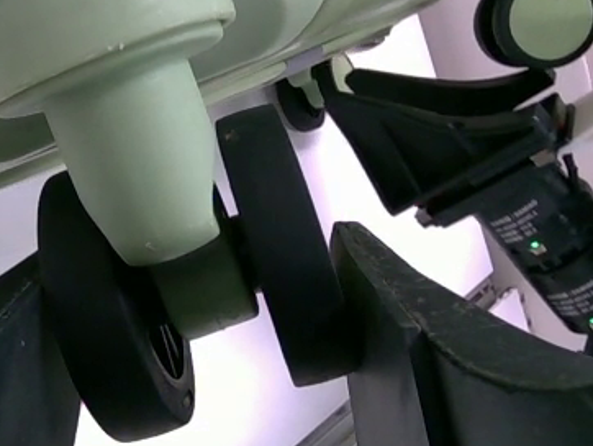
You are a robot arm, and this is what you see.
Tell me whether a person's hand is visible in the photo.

No, no hand is visible.

What's the camera's distance to the black twin wheel seen at (122,336)? Report lengths in millimeters. No need to be exact.

105 millimeters.

How much distance separates the camera from pixel (323,130)? Report lengths in millimeters. No need to be exact.

533 millimeters.

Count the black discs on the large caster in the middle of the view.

There are two black discs on the large caster.

Depth to pixel (272,407), please. Report lengths in millimeters. No need to be exact.

430 millimeters.

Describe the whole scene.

A close-up view shows a pale green piece of equipment or furniture with a black-wheeled caster, seen between dark gripper fingers at the bottom. On the right, a black robotic gripper with printed white text and a green light reaches toward the pale green structure. The background is a bright white and pale purple surface.

